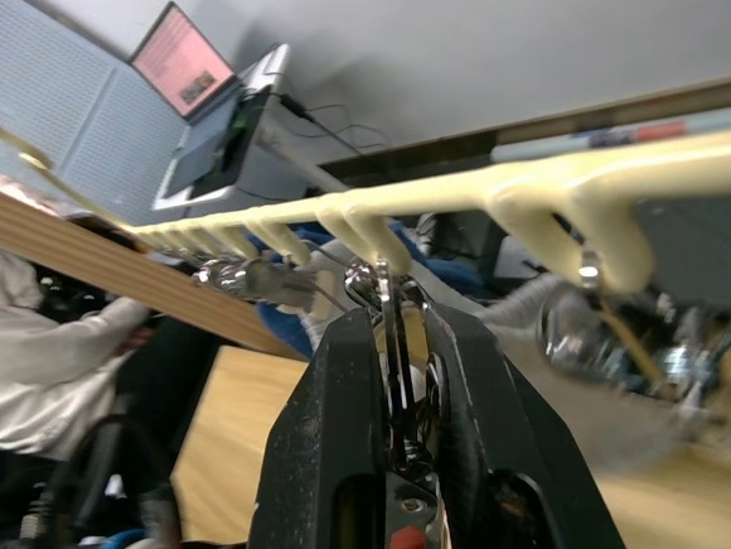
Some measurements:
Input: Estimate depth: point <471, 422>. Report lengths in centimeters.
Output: I'd say 6.6 centimeters.
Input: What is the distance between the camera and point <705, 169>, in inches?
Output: Estimated at 2.6 inches.
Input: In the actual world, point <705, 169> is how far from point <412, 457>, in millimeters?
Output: About 61 millimeters, straight-line.
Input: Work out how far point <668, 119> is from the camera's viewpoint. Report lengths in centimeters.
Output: Depth: 101.5 centimeters.
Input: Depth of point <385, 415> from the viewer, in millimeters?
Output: Its depth is about 66 millimeters.
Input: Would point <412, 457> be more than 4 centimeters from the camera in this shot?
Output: Yes.
